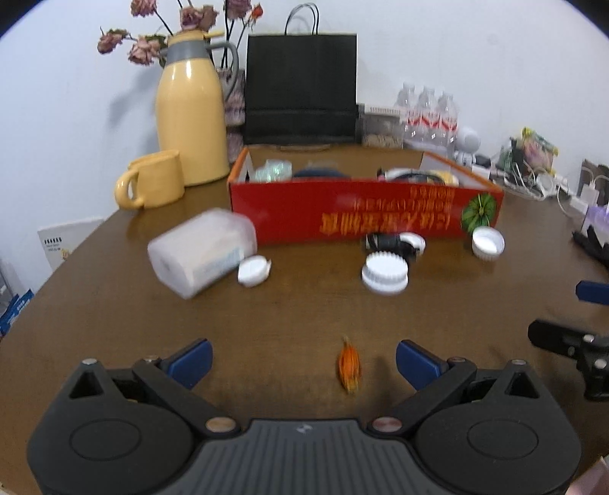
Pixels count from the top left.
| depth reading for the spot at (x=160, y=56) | 39 centimeters |
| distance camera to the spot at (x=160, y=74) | 56 centimeters |
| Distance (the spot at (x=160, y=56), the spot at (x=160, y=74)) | 22 centimeters |
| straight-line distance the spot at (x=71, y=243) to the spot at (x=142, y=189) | 78 centimeters |
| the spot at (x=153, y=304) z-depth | 22 centimeters |
